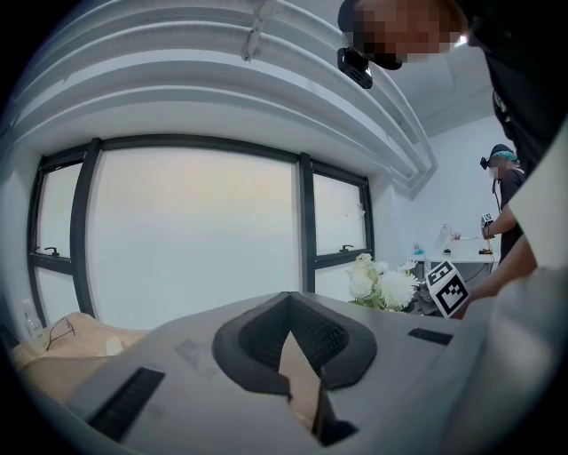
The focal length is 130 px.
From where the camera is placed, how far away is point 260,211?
908 mm

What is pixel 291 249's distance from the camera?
993mm

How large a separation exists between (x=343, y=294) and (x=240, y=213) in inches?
46.28

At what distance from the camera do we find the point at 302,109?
0.76 m

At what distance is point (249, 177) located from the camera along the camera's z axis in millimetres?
892

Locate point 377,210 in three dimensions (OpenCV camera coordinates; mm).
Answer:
(1034, -182, 1336)

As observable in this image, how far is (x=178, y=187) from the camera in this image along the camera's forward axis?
0.68m

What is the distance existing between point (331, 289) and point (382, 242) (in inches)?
31.12

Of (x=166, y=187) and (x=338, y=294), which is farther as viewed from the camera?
(x=338, y=294)

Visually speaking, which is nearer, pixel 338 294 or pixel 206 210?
pixel 206 210

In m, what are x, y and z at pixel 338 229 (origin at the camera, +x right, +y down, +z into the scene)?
(0.488, 0.032, 1.192)

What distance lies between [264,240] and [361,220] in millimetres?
1096

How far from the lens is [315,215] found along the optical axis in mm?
1078

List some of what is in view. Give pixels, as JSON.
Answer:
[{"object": "flowers", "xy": [377, 283]}]

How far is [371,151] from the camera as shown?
42.70 inches

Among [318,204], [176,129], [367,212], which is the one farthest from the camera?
[367,212]

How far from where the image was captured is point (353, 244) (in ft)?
4.21

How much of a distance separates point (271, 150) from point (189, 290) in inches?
43.19
